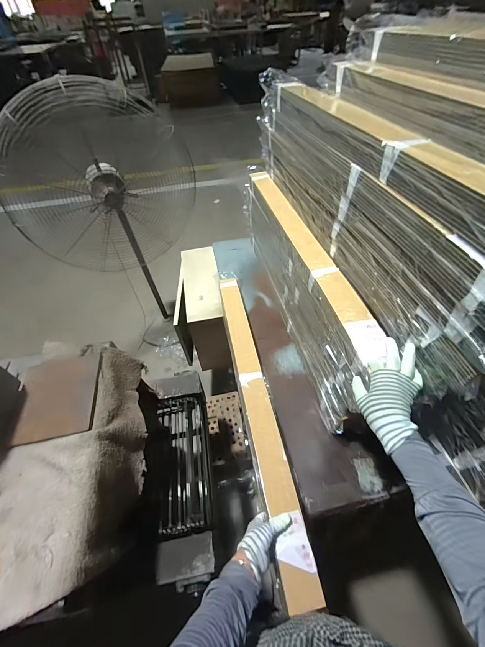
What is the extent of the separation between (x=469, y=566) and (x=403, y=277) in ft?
1.361

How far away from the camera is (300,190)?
0.837 metres

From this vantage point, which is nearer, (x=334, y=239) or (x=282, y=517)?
(x=282, y=517)

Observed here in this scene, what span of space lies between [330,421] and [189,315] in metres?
0.695

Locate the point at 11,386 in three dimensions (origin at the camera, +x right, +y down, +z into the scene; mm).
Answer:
(-543, 147, 645)

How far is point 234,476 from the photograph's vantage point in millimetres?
1274

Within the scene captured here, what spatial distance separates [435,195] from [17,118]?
129.0 cm

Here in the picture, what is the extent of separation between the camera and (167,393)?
986 millimetres

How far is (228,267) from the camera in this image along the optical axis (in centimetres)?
136.2

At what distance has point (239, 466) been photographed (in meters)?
1.245

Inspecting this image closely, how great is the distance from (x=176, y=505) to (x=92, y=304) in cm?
145.4

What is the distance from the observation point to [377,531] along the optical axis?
1.138 metres

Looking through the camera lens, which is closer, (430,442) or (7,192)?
(430,442)

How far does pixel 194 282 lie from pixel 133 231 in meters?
0.513

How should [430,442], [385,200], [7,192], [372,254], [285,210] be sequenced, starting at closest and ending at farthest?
[385,200] < [372,254] < [430,442] < [285,210] < [7,192]

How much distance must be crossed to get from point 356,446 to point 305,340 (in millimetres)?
336

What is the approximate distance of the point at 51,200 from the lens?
1.157 meters

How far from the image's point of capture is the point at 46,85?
93.6cm

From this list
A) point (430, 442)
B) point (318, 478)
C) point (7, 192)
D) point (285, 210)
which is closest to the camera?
point (430, 442)

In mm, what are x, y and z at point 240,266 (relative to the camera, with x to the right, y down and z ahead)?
(-8, -278, 1345)

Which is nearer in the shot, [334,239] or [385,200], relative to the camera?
[385,200]

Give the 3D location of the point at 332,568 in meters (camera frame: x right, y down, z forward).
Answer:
(0.379, 1.029, 1.156)

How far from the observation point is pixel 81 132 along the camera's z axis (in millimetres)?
1074
